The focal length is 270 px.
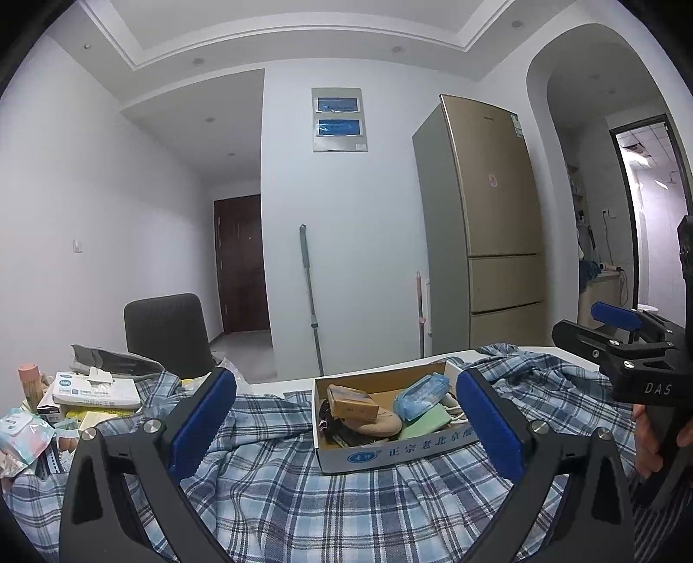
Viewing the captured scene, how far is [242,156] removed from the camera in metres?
2.968

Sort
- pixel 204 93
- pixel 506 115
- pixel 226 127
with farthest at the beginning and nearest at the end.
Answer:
pixel 226 127, pixel 204 93, pixel 506 115

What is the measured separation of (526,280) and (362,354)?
1.001m

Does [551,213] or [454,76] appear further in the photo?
[454,76]

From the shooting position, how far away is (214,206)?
3.799 meters

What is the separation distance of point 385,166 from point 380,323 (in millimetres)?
946

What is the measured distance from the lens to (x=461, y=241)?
1.117m

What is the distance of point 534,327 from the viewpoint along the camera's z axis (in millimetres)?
1142

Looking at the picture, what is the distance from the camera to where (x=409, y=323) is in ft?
5.131

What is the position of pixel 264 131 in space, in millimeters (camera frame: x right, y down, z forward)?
(-495, -977, 1356)

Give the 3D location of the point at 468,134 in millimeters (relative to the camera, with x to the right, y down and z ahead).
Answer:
(583, -751, 1003)

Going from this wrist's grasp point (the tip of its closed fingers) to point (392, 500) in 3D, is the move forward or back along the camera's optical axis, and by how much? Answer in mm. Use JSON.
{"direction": "forward", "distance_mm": 66}

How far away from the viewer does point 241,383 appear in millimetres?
434

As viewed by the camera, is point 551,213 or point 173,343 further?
point 551,213

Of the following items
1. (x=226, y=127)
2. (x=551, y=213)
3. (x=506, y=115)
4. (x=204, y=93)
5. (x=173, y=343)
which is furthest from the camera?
(x=226, y=127)

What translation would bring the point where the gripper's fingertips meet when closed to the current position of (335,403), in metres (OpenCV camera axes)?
(-0.011, 0.089, 0.147)

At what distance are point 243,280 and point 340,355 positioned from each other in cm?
291.9

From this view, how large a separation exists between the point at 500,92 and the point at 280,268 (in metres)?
2.045

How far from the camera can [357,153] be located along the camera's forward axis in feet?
4.736

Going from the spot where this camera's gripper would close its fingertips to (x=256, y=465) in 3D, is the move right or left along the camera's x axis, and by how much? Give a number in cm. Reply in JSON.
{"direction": "left", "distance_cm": 10.6}

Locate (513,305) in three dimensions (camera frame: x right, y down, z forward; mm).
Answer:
(814, 62, 1108)

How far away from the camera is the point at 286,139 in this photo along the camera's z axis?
4.529ft

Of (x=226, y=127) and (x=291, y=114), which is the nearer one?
(x=291, y=114)

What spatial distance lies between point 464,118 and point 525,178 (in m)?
0.445

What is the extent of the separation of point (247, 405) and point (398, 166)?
1.542 m

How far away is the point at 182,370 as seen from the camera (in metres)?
0.900

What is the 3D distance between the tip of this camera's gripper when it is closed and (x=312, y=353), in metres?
1.420
